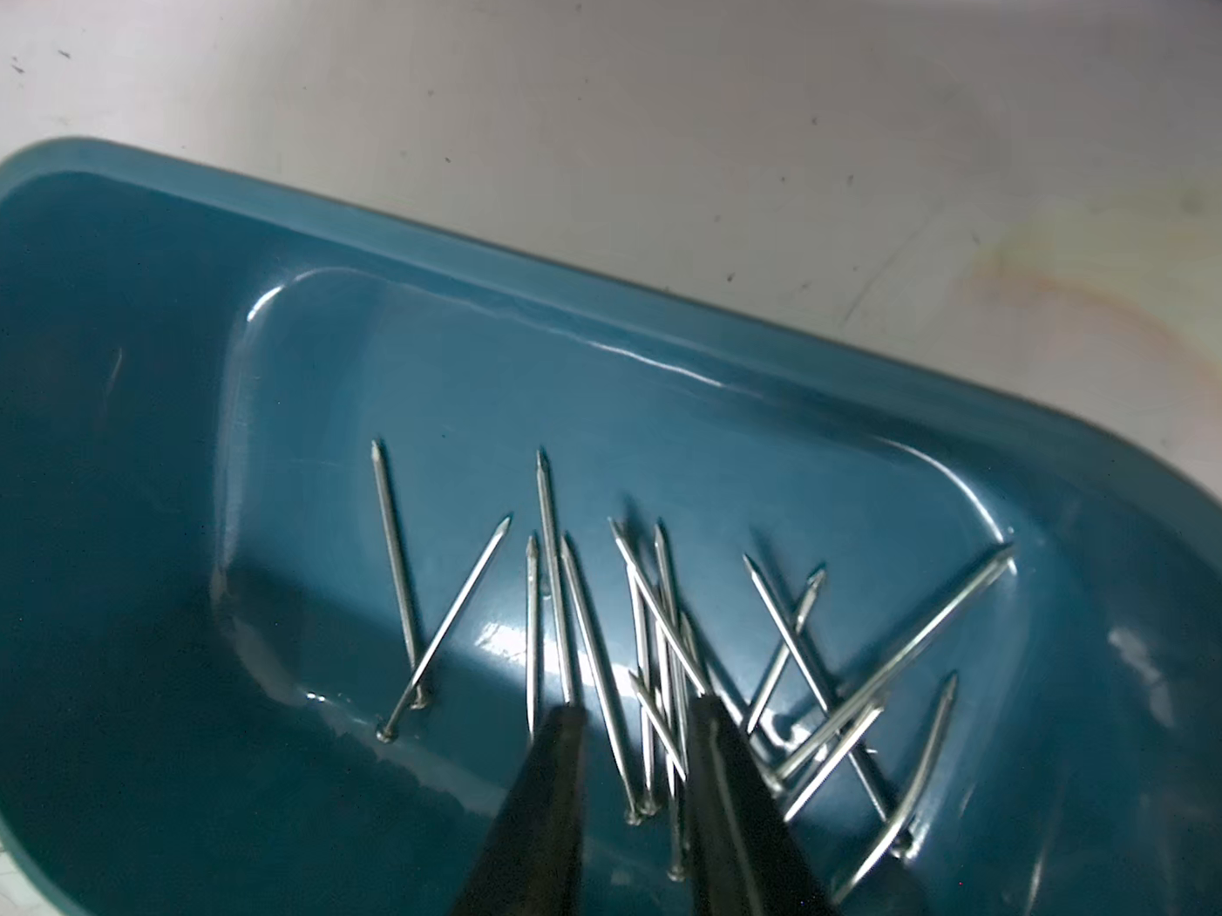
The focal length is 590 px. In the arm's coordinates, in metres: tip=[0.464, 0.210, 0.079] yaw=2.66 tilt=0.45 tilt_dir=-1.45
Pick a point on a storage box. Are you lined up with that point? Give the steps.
Storage box: at (71, 430)
Going straight down, the gripper lands at: (691, 593)
Gap right in the picture: about -0.148 m
Gap up in the picture: about 0.038 m
Picture right, in the arm's axes = (cos(yaw), sin(yaw)) = (cos(2.66), sin(2.66)) = (-0.886, 0.463)
Picture up, in the arm's axes = (-sin(yaw), cos(yaw)) = (-0.463, -0.886)
Move = gap right * picture right + gap up * picture up = -0.148 * (-0.886, 0.463) + 0.038 * (-0.463, -0.886) = (0.114, -0.102) m
Goal = tip + move = (0.464, 0.210) + (0.114, -0.102) = (0.578, 0.108) m
Distance to move = sqrt(0.114^2 + (-0.102)^2) = 0.153 m
Lined up (within 0.02 m)? 0.153 >= 0.02, so no
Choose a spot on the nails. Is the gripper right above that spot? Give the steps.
Nails: at (661, 640)
Going straight down, the gripper lands at: (691, 593)
Gap right in the picture: about -0.007 m
Gap up in the picture: about -0.013 m
Picture right, in the arm's axes = (cos(yaw), sin(yaw)) = (cos(2.66), sin(2.66)) = (-0.886, 0.463)
Picture up, in the arm's axes = (-sin(yaw), cos(yaw)) = (-0.463, -0.886)
Move = gap right * picture right + gap up * picture up = -0.007 * (-0.886, 0.463) + (-0.013) * (-0.463, -0.886) = (0.012, 0.008) m
Goal = tip + move = (0.464, 0.210) + (0.012, 0.008) = (0.476, 0.218) m
Distance to move = sqrt(0.012^2 + 0.008^2) = 0.014 m
Lined up (within 0.02 m)? 0.014 < 0.02, so yes
